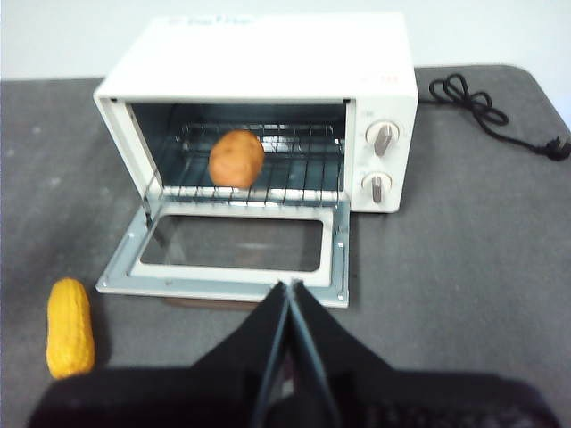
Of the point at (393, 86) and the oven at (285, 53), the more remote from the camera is the oven at (285, 53).
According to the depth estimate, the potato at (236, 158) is 489 mm from the camera.
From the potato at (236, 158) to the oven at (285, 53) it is 141 mm.
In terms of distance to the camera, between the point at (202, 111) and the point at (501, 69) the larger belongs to the point at (501, 69).
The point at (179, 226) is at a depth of 582 mm.
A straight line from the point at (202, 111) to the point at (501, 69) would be 616 mm long.
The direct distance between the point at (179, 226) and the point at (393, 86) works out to 348 mm.
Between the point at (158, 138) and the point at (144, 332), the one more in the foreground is the point at (144, 332).
